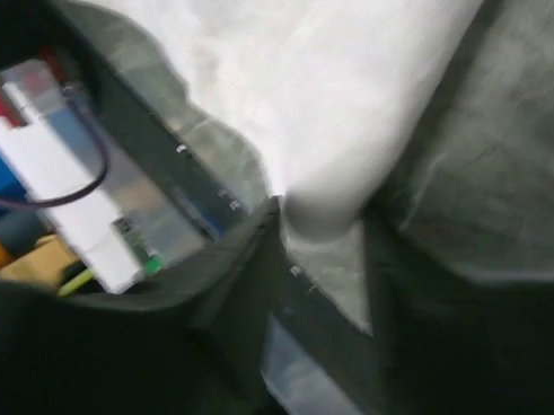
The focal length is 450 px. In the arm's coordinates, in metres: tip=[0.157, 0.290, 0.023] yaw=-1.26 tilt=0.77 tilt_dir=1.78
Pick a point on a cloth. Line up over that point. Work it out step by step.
Cloth: pixel (308, 7)
Going straight down, the gripper lands at: (320, 206)
Error right in the image ≈ -0.004 m
Error up in the image ≈ 0.069 m
Image right, in the arm's axes = (cos(yaw), sin(yaw)) = (cos(-1.26), sin(-1.26)) = (0.306, -0.952)
Image up, in the arm's axes = (-sin(yaw), cos(yaw)) = (0.952, 0.306)
Move = error right * image right + error up * image up = -0.004 * (0.306, -0.952) + 0.069 * (0.952, 0.306) = (0.064, 0.025) m
Target = tip + move = (0.157, 0.290) + (0.064, 0.025) = (0.221, 0.315) m
Distance to move = sqrt(0.064^2 + 0.025^2) = 0.069 m
Lined up before the move (within 0.02 m)? 0.069 >= 0.02, so no
